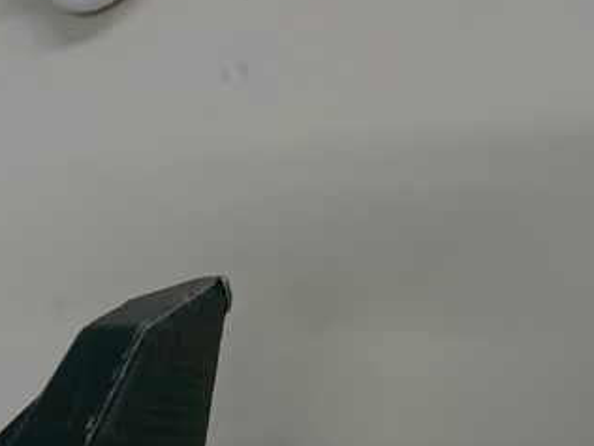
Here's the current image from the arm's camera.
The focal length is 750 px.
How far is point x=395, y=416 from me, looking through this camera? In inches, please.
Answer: 4.1 in.
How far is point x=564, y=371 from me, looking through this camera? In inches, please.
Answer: 3.9 in.
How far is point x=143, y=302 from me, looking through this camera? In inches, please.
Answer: 3.6 in.
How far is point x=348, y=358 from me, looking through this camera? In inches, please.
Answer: 4.3 in.
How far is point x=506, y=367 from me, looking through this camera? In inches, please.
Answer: 4.0 in.
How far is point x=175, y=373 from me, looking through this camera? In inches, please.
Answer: 3.2 in.
